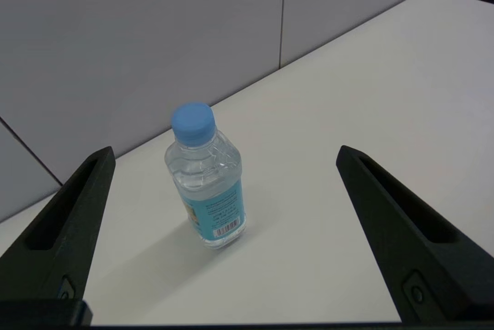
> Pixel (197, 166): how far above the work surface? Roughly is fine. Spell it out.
one hundred forty millimetres
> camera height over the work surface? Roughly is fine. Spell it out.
three hundred twenty-five millimetres
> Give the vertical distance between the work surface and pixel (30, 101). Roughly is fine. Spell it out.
one hundred forty-four millimetres
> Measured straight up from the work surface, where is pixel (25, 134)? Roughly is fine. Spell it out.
one hundred ten millimetres
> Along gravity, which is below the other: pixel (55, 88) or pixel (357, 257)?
pixel (357, 257)
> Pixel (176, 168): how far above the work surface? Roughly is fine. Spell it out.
one hundred thirty-five millimetres
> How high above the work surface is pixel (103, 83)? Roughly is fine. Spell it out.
one hundred twenty-five millimetres
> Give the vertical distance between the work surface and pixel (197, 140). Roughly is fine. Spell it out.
one hundred sixty-six millimetres
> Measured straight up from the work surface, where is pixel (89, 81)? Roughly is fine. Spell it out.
one hundred thirty-five millimetres
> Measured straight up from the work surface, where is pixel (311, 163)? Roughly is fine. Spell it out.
zero millimetres
